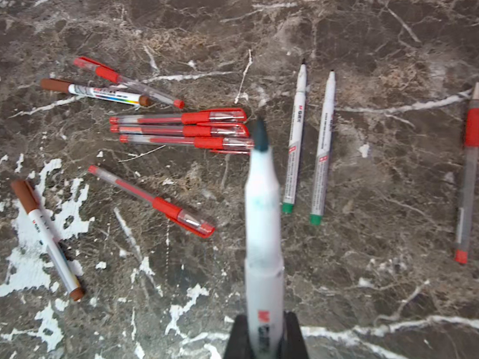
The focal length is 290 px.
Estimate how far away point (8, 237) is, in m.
0.314
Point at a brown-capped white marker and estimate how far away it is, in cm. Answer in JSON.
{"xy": [95, 92], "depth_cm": 31.9}
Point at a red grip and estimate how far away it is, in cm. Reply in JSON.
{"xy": [473, 128], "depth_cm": 23.3}
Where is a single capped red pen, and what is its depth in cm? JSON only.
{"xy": [153, 200], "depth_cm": 27.7}
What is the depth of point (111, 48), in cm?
34.0
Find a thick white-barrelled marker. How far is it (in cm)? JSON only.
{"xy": [264, 221], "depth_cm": 8.3}
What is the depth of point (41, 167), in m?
0.325
